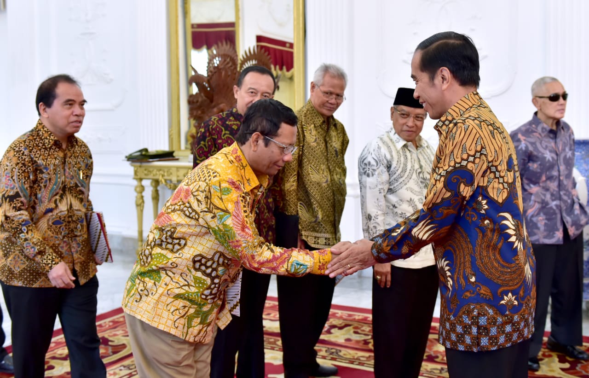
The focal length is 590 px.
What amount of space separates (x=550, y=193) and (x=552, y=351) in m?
1.05

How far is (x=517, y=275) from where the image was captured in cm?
170

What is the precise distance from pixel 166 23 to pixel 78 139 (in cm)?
396

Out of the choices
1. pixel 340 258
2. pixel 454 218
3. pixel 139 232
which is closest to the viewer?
pixel 454 218

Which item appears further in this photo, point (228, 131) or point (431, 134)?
point (431, 134)

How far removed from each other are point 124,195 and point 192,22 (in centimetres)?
218

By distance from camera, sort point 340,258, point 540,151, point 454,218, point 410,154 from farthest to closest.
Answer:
point 540,151 > point 410,154 > point 340,258 > point 454,218

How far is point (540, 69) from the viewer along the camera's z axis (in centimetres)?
491

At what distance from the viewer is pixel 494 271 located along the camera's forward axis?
66.2 inches

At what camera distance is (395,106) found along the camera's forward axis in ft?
9.41

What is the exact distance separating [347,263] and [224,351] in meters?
0.89

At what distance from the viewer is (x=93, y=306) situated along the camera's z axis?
9.52ft

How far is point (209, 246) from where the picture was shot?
1845 millimetres

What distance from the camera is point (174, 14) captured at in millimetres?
6602

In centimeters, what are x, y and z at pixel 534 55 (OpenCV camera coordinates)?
(200, -112, 492)

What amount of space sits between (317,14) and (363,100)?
38.0 inches

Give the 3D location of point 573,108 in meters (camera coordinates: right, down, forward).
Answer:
(2.25, -0.65, 4.75)

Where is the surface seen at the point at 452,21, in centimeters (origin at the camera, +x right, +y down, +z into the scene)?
(139, -148, 520)

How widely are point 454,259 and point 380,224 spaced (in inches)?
38.9

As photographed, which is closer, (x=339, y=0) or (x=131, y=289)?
(x=131, y=289)

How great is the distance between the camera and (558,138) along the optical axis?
3.62m

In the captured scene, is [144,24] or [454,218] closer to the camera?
[454,218]

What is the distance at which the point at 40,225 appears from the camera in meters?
2.70
